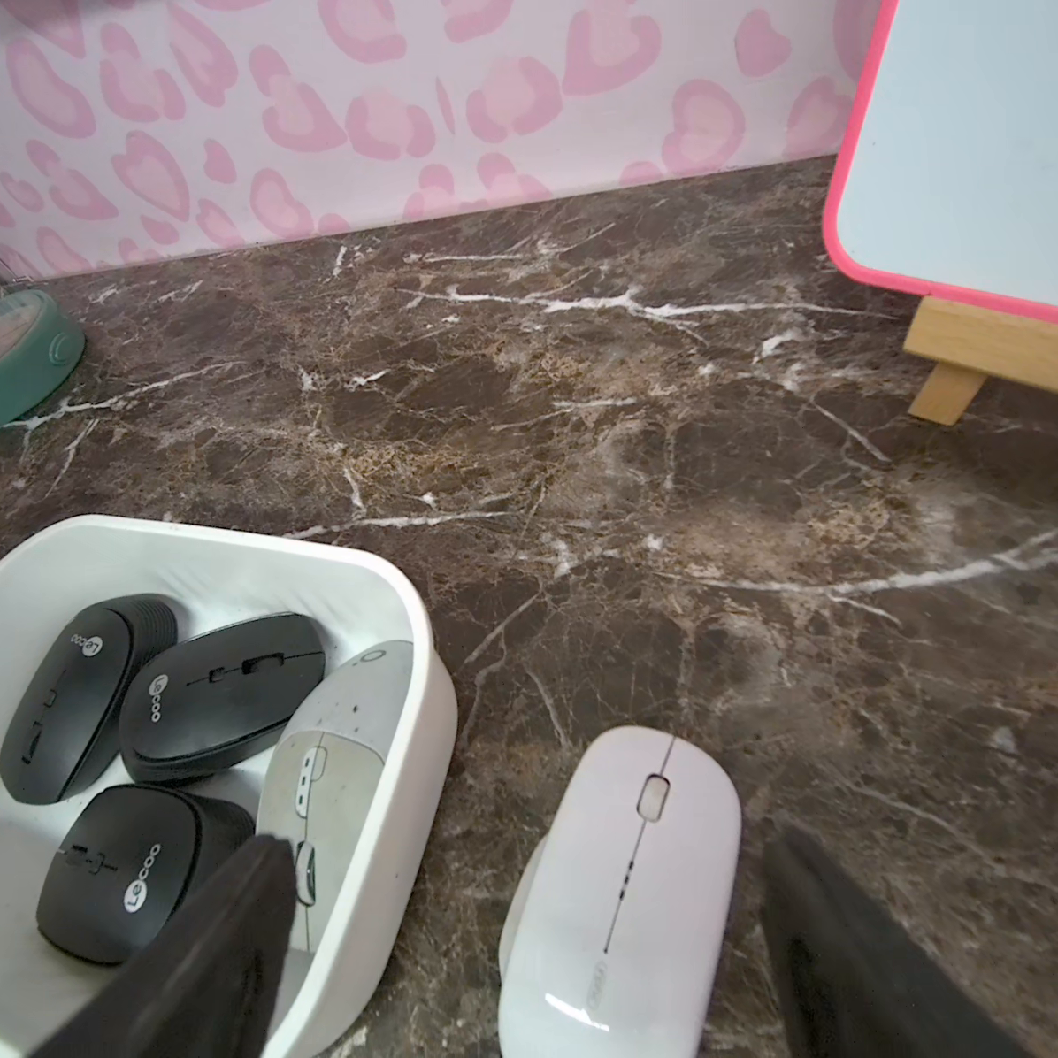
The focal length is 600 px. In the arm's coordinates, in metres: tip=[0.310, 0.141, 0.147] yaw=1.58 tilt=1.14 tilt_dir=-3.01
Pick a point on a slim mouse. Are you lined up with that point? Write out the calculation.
Slim mouse: at (623, 878)
Going straight down, the gripper lands at: (612, 942)
Offset right in the picture: about 0.004 m
Offset up in the picture: about 0.015 m
Picture right, in the arm's axes = (cos(yaw), sin(yaw)) = (cos(1.58), sin(1.58)) = (-0.009, 1.000)
Picture up, in the arm's axes = (-sin(yaw), cos(yaw)) = (-1.000, -0.009)
Move = offset right * picture right + offset up * picture up = 0.004 * (-0.009, 1.000) + 0.015 * (-1.000, -0.009) = (-0.015, 0.004) m
Target = tip + move = (0.310, 0.141) + (-0.015, 0.004) = (0.295, 0.145) m
Length of the move = sqrt((-0.015)^2 + 0.004^2) = 0.016 m
Lined up (within 0.02 m)? 0.016 < 0.02, so yes
